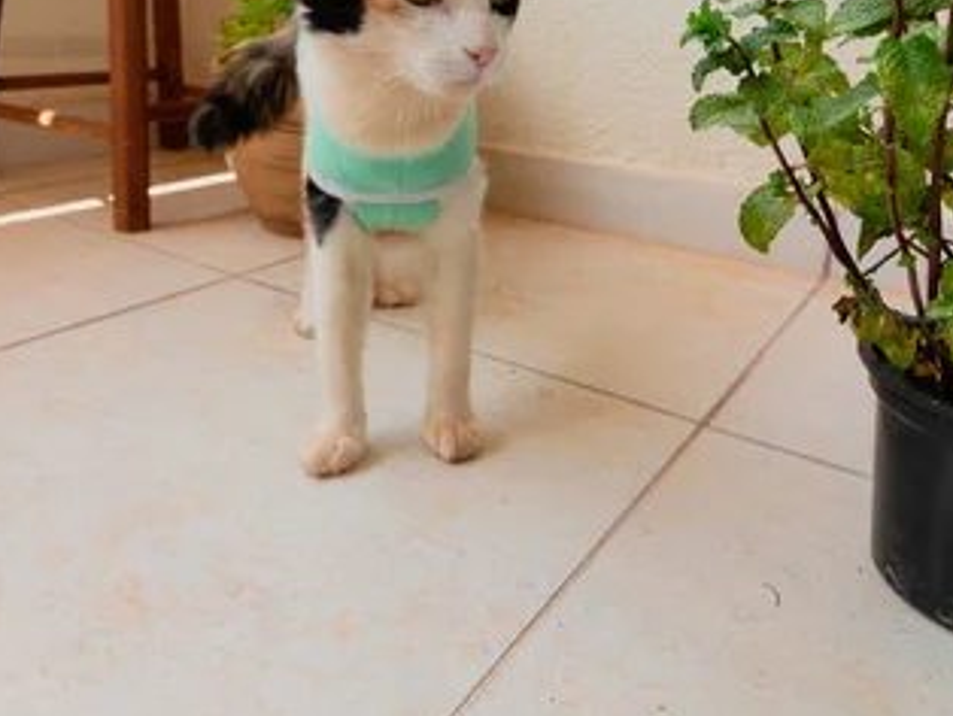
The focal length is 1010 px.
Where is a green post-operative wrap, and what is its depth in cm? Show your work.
Pixel: (390, 174)
Edge pixels: (308, 171), (465, 174)
Apparent size = sqrt((465 - 308)**2 + (174 - 171)**2) = 157 px
Physical size ~ 8.9 cm
Distance from the camera = focal length * physical size / apparent size = 1010 * 8.9 / 157 = 57.3 cm
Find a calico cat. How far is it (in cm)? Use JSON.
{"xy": [383, 116], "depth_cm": 55.9}
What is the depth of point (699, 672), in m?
0.425
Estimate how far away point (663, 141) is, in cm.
94.3
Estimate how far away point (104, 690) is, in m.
0.411
